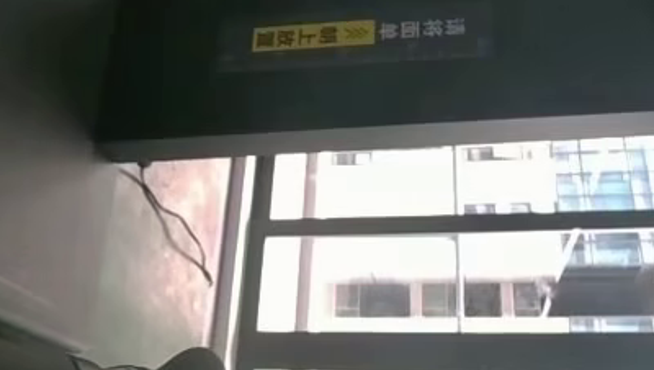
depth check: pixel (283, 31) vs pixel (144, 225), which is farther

pixel (144, 225)

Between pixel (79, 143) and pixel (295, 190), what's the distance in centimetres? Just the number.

338.5

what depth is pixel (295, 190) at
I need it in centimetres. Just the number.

390.0

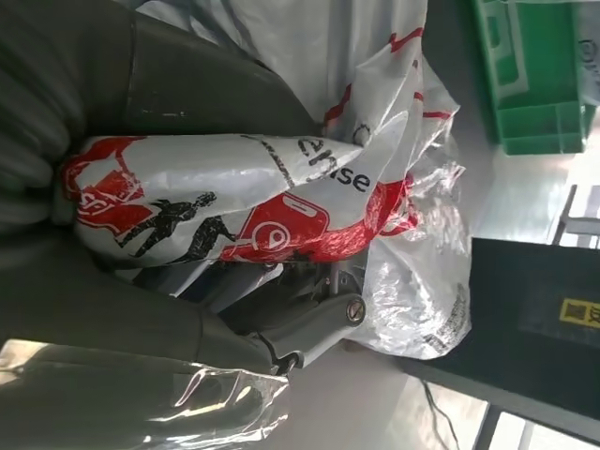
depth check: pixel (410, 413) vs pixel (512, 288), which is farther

pixel (410, 413)

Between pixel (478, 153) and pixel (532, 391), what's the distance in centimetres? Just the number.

30.3

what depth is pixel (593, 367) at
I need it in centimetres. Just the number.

26.8

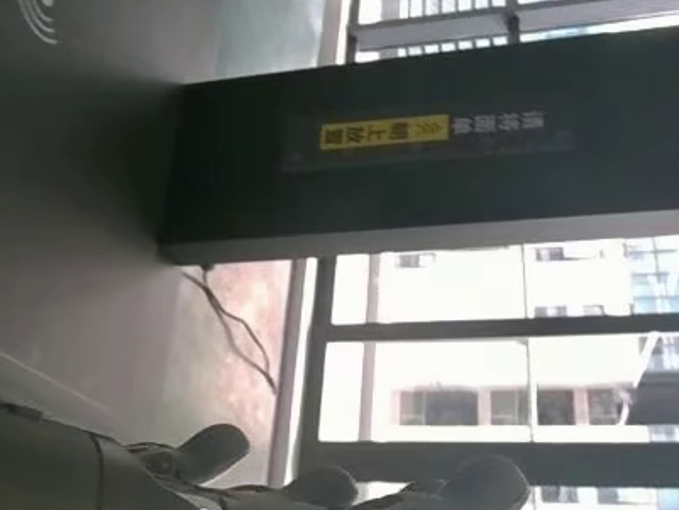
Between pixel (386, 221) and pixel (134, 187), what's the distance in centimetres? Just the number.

17.8

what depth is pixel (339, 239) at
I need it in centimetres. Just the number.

51.2

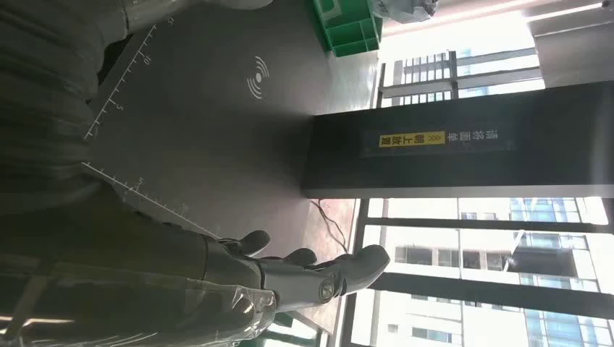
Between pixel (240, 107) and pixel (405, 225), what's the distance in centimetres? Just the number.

344.2

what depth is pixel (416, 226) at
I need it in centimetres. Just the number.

345.4

